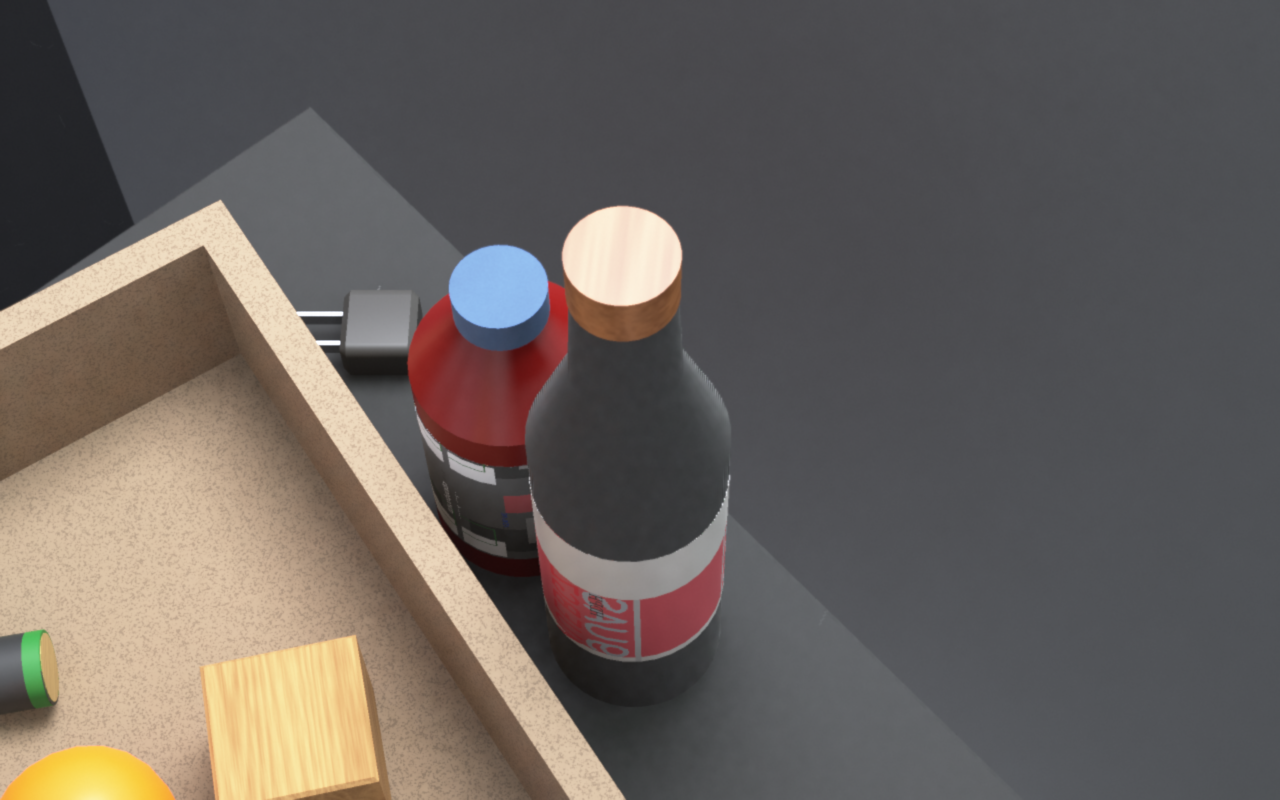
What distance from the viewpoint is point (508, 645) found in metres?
0.635

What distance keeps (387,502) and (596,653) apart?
84mm

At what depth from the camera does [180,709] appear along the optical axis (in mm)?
702

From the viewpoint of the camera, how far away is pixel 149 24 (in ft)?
5.993

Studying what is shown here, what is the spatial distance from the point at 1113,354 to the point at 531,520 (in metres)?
1.043

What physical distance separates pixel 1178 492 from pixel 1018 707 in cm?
22.3

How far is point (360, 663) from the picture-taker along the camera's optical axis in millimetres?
659

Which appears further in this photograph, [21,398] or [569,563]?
[21,398]

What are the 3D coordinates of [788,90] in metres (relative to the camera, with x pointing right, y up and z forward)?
(0.128, 0.267, 1.782)

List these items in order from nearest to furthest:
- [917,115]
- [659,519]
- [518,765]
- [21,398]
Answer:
[659,519] < [518,765] < [21,398] < [917,115]

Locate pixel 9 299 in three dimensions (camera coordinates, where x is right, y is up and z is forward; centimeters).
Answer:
(-38.9, 6.2, 127.3)

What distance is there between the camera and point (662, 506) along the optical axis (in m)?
0.582

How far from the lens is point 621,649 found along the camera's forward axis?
2.169 ft

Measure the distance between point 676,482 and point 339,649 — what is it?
0.144 meters

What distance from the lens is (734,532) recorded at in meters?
0.737

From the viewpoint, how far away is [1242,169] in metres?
1.735

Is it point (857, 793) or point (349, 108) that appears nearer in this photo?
point (857, 793)
